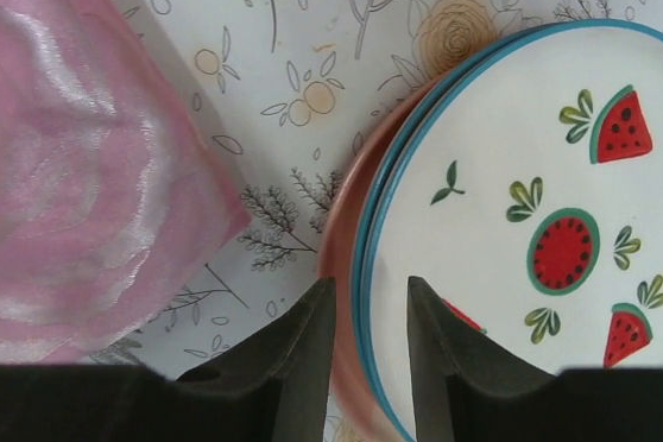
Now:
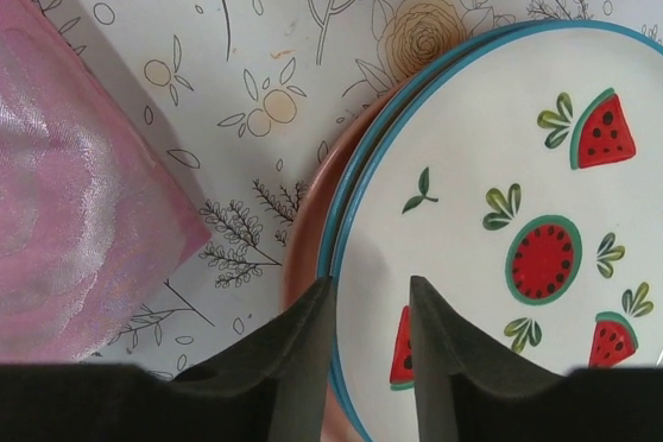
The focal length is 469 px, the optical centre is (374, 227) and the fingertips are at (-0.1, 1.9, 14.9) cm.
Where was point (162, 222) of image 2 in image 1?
[210, 203]
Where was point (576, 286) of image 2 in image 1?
[594, 278]
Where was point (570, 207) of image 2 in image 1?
[589, 200]
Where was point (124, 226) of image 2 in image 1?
[176, 204]
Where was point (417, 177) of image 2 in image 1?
[445, 170]
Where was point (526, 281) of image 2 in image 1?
[547, 271]
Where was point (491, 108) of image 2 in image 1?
[521, 104]
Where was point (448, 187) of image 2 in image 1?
[474, 180]
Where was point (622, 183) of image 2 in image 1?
[638, 177]
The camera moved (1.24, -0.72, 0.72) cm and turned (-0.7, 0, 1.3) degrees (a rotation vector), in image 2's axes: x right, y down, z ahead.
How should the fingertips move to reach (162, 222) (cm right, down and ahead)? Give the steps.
Match in image 1: (210, 203)
Lens distortion: small
With the camera's turn undone = (210, 203) rotated by (0.7, 0, -1.3) degrees = (209, 201)
Disparity in x = 209 − 162 = 47 px
Pixels from centre = 209 − 374 = -165 px
Depth = (focal length × move right − pixels from centre × move ahead) ÷ disparity = (469 × 1.24 − (-165) × 0.72) ÷ 47 = (581.56 − (-118.8)) ÷ 47 = 700.36 ÷ 47 = 14.9 cm
Right of the camera = (x − centre x) × depth ÷ focal length = (162 − 374) × 14.9 ÷ 469 = -6.7 cm
Down from the camera = (y − centre y) × depth ÷ focal length = (222 − 227) × 14.9 ÷ 469 = -0.2 cm
From the fingertips = (right, down, depth) − fingertips = (-6.7, -0.2, 14.9) − (-0.1, 1.9, 14.9) = (-6.6, -2.1, 0.0) cm
Between the fingers? no
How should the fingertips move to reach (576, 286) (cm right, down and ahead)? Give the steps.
Match in image 1: (594, 278)
Lens distortion: small
With the camera's turn undone = (594, 278) rotated by (0.7, 0, -1.3) degrees = (595, 267)
Disparity in x = 595 − 576 = 19 px
Pixels from centre = 595 − 374 = 221 px
Depth = (focal length × move right − pixels from centre × move ahead) ÷ disparity = (469 × 1.24 − 221 × 0.72) ÷ 19 = (581.56 − 159.12) ÷ 19 = 422.44 ÷ 19 = 22.2 cm
Right of the camera = (x − centre x) × depth ÷ focal length = (576 − 374) × 22.2 ÷ 469 = 9.6 cm
Down from the camera = (y − centre y) × depth ÷ focal length = (286 − 227) × 22.2 ÷ 469 = 2.8 cm
From the fingertips = (right, down, depth) − fingertips = (9.6, 2.8, 22.2) − (-0.1, 1.9, 14.9) = (9.7, 0.9, 7.3) cm
Between the fingers? no
